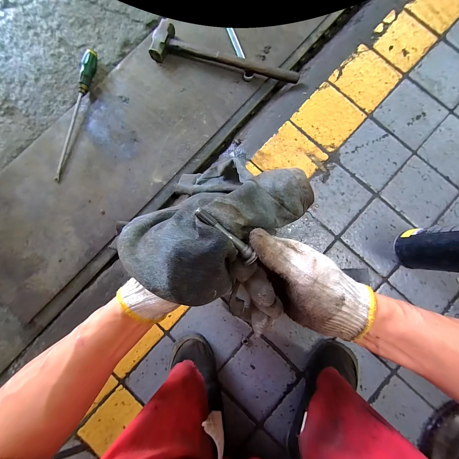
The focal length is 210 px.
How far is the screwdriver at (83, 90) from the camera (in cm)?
58.0
